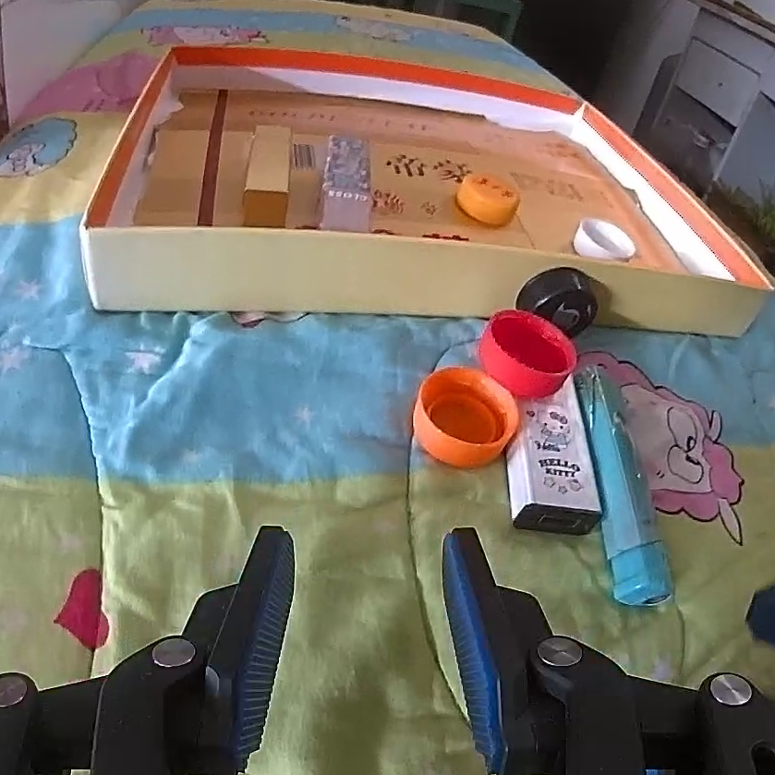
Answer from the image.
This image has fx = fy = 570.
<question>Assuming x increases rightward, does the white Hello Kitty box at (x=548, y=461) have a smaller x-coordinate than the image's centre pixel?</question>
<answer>no</answer>
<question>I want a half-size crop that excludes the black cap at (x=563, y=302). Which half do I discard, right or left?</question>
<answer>right</answer>
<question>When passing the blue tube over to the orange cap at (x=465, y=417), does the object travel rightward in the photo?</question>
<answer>no</answer>
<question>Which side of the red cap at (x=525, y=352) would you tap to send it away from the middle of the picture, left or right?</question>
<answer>left</answer>
